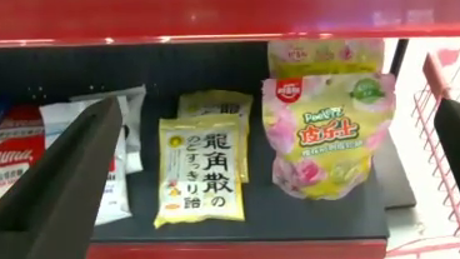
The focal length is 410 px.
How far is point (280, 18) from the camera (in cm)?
27.6
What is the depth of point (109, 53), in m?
0.70
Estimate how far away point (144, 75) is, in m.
0.74
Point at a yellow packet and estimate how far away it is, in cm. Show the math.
Position in the image: (200, 143)
Edges: (160, 172), (236, 168)
Apparent size = √((236 − 160)² + (172 − 168)²) = 76 px
Real size ≈ 11.8 cm
Distance from the camera = focal length × real size ÷ apparent size = 410 × 11.8 ÷ 76 = 63.7 cm
